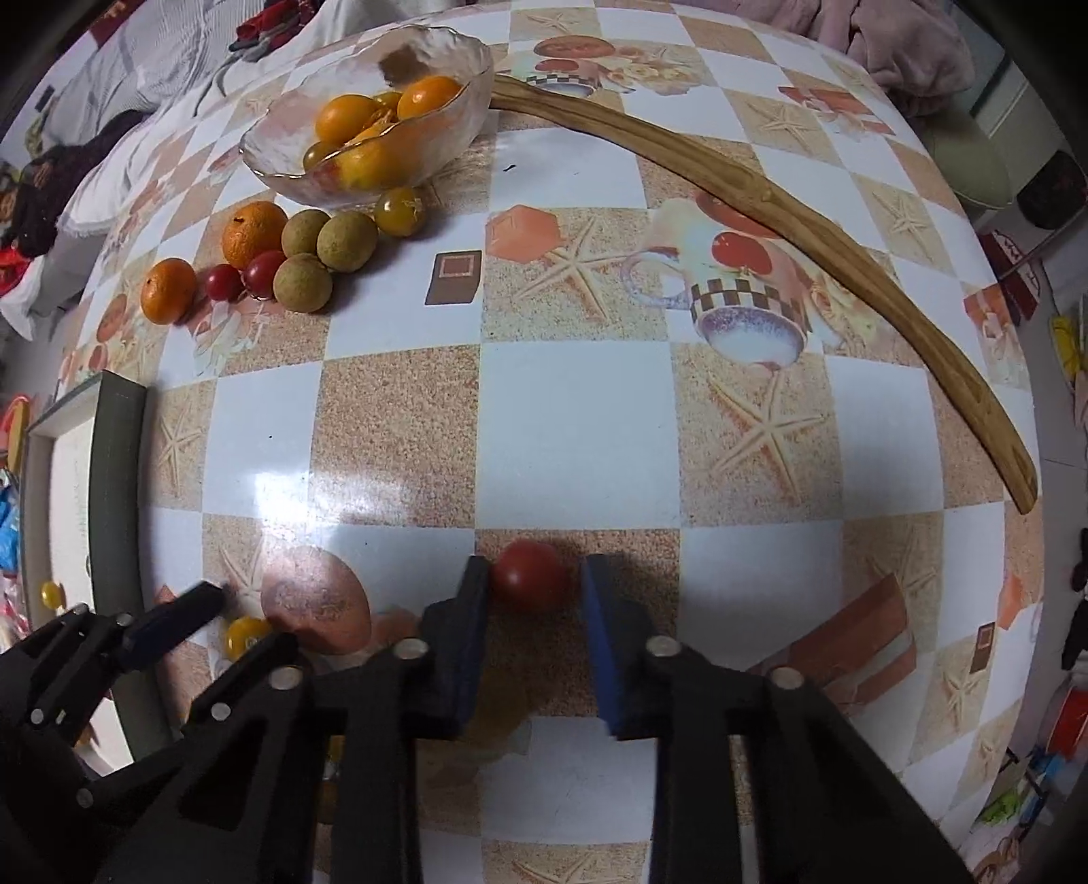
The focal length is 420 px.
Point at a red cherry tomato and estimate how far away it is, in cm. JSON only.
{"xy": [531, 575], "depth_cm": 11.1}
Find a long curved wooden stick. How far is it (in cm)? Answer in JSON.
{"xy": [783, 205], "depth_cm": 13.1}
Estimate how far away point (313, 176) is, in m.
0.118
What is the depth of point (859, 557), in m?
0.117
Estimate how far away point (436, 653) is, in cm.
8.0
